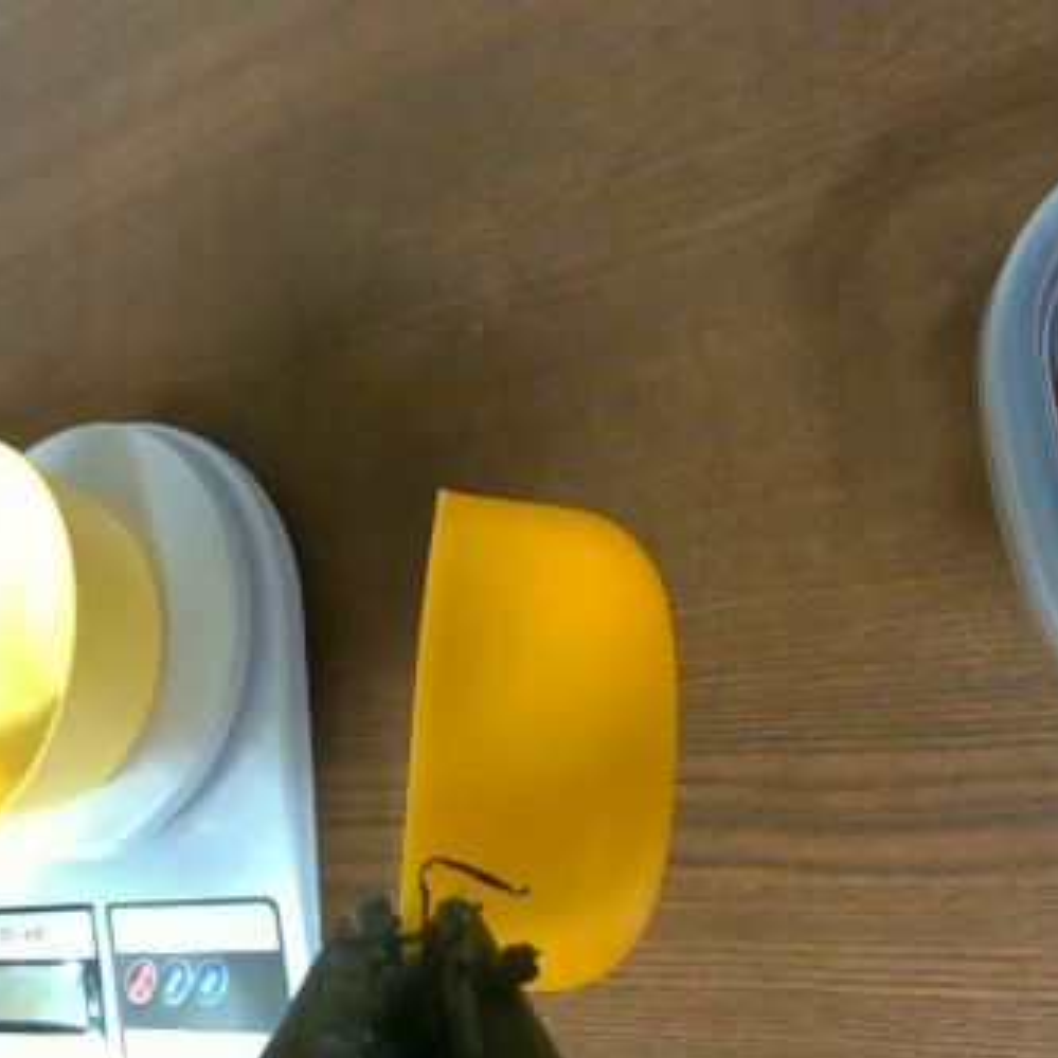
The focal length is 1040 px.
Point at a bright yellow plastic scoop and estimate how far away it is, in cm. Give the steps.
Position in the image: (548, 665)
Opposite edges: (414, 734), (674, 756)
Size in the image = sqrt((674 - 414)**2 + (756 - 734)**2) = 261 px
True size ~ 2.9 cm
Distance = focal length * true size / size in the image = 1040 * 2.9 / 261 = 11.6 cm
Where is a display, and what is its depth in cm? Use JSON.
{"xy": [33, 996], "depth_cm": 34.3}
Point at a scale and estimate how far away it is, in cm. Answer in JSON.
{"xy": [131, 903], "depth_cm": 32.4}
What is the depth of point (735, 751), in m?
0.264
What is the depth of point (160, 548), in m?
0.320
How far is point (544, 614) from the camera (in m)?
0.112
